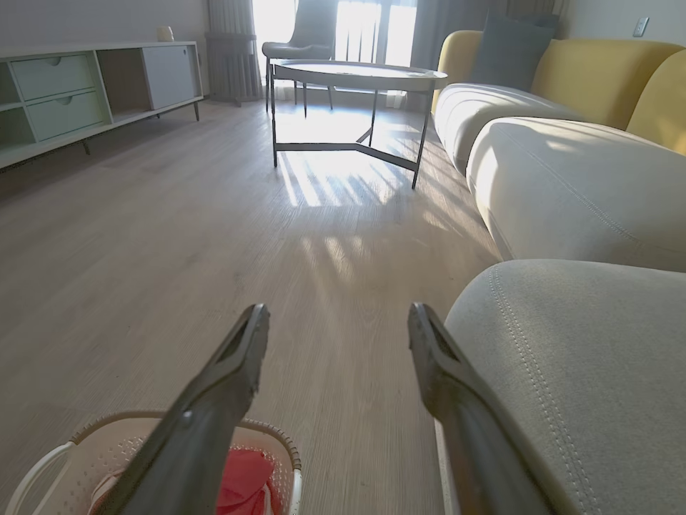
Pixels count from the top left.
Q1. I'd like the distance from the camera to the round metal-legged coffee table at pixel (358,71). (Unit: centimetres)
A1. 149.7 centimetres.

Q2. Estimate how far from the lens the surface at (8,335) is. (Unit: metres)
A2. 0.740 metres.

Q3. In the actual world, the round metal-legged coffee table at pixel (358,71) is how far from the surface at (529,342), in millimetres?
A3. 1448 millimetres.

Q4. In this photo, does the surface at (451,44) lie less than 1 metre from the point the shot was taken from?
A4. No.

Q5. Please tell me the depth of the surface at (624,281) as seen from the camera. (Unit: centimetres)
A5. 41.6 centimetres.

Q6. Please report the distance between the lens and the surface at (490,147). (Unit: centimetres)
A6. 121.7 centimetres.

